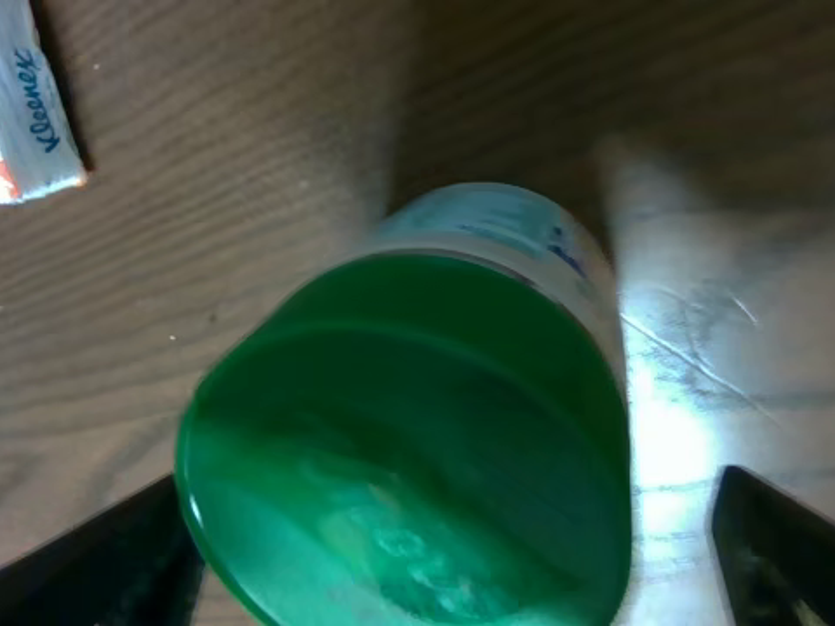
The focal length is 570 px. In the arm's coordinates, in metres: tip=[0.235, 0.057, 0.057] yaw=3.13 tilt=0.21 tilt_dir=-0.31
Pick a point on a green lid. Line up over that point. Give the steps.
Green lid: at (402, 444)
Spot straight below the gripper: (456, 517)
Gap right in the image ~ -0.002 m
Gap up in the image ~ 0.026 m
Image right, in the arm's axes = (cos(yaw), sin(yaw)) = (cos(3.13), sin(3.13)) = (-1.000, 0.012)
Image up, in the arm's axes = (-sin(yaw), cos(yaw)) = (-0.012, -1.000)
Move = gap right * image right + gap up * image up = -0.002 * (-1.000, 0.012) + 0.026 * (-0.012, -1.000) = (0.002, -0.026) m
Goal = tip + move = (0.235, 0.057) + (0.002, -0.026) = (0.237, 0.031) m
Length of the move = sqrt(0.002**2 + (-0.026)**2) = 0.026 m
Lined up to begin with (within 0.02 m)? 0.026 >= 0.02, so no
